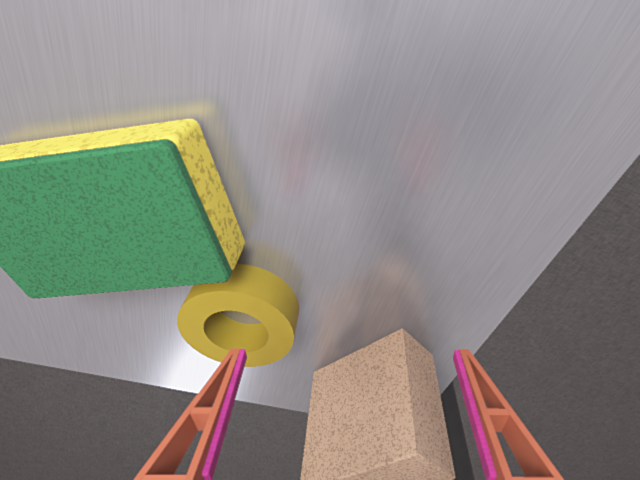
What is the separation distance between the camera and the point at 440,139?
0.431ft

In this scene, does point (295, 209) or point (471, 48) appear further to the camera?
point (295, 209)

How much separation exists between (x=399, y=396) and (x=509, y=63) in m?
0.15

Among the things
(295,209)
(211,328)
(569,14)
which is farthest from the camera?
(211,328)

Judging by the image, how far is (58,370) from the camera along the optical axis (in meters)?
1.99

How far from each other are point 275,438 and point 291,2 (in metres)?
2.54

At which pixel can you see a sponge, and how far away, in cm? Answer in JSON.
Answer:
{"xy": [97, 210], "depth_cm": 13.3}

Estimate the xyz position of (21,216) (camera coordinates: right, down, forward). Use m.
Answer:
(-0.107, -0.009, 0.138)

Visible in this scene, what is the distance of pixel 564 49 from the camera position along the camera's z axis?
0.360ft

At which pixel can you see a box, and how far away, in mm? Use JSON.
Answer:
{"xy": [378, 416], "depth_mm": 169}

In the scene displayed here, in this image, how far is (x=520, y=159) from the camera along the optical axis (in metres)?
0.13

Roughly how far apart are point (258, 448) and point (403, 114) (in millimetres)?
2683

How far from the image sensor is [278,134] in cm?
13.7

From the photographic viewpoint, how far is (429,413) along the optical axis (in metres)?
0.17

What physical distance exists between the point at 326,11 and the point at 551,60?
0.07m

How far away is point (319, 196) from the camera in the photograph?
152mm

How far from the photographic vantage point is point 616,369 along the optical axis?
1.60m

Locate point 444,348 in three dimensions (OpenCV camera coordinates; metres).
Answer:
(0.073, 0.064, 0.203)
